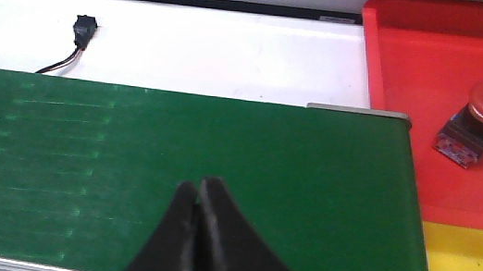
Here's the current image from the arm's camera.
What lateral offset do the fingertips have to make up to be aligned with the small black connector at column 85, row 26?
Roughly 12.4 centimeters left.
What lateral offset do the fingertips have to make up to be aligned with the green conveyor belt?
Around 12.2 centimeters left.
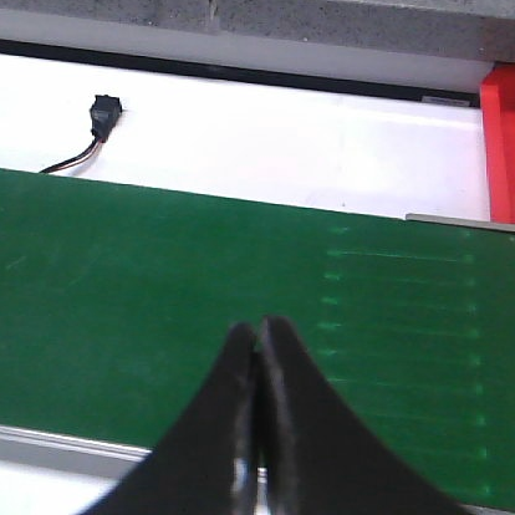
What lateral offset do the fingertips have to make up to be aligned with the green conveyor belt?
Roughly 10.8 centimeters left.
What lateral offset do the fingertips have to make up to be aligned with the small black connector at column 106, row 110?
Around 12.3 centimeters left.
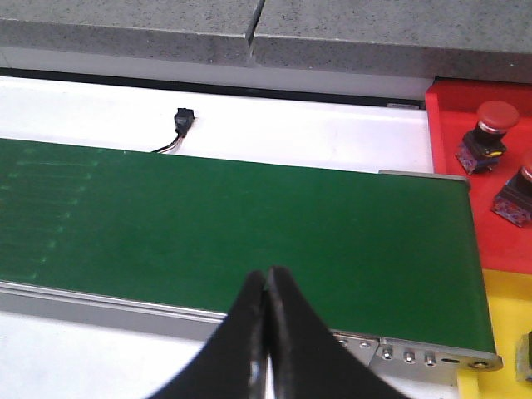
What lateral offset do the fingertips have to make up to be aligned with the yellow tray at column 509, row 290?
Roughly 20.8 centimeters right.
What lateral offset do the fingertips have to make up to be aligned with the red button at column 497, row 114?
Around 22.0 centimeters right.
